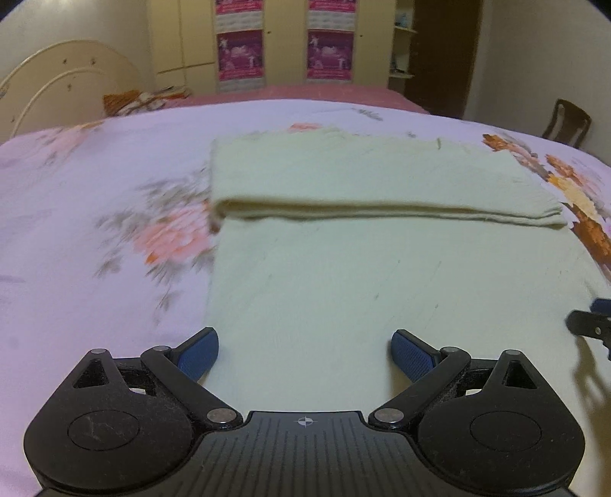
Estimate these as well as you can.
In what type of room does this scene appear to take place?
A bedroom
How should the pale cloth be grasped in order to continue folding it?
Pinch the cloth gently at two corners of one edge and lift them together, without catching the sheet beneath.
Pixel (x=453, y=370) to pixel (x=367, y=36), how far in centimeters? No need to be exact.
266
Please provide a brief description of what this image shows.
A pale, partly folded cloth lies on a floral sheet in front of a dark gripper, with a cream cabinet, posters and a chair in the background.
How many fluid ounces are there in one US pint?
16 fluid ounces
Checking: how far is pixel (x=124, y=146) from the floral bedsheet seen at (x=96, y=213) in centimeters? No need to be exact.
13
